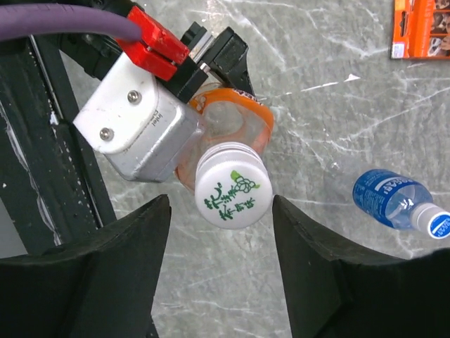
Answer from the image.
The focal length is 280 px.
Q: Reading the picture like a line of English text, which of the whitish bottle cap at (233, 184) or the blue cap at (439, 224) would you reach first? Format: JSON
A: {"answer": "the whitish bottle cap"}
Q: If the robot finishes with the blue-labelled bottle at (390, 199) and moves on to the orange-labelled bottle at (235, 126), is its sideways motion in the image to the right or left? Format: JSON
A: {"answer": "left"}
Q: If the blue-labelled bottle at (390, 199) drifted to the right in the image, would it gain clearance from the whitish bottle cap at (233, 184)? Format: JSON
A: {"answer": "yes"}
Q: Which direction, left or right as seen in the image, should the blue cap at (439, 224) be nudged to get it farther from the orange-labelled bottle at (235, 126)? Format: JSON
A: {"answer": "right"}
